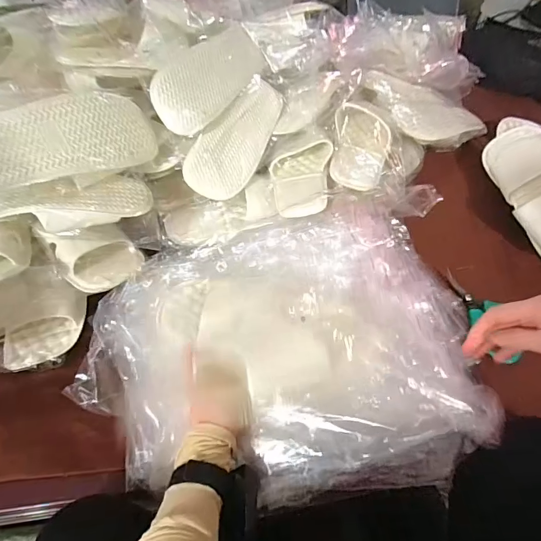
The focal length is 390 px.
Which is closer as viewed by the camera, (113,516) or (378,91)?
(113,516)

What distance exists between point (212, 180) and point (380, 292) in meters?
0.301

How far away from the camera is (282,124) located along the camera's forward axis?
2.140ft

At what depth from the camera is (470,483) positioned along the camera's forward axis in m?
0.466

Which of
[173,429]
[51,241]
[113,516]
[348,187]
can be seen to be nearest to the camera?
[113,516]

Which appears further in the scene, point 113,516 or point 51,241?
point 51,241

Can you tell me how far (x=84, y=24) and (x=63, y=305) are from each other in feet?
1.285

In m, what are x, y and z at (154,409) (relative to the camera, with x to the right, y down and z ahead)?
(-0.141, 0.170, 0.471)

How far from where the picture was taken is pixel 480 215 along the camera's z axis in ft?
2.203

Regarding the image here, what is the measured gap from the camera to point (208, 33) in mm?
637

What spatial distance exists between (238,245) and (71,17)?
396mm

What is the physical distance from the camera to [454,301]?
56.6cm

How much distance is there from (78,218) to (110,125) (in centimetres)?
15.2

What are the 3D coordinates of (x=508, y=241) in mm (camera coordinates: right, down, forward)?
(396, -48, 642)

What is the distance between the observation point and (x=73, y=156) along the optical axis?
518 millimetres

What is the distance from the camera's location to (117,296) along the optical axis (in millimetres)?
509

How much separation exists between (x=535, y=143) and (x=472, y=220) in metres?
0.164

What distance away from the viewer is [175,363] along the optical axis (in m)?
0.470

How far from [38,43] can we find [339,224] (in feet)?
1.719

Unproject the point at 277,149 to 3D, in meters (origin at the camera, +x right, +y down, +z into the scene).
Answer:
(0.011, -0.202, 0.647)

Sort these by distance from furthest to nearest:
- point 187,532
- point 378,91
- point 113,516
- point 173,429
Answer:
point 378,91 > point 173,429 > point 113,516 > point 187,532

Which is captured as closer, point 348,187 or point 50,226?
point 50,226

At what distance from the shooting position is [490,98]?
853 millimetres
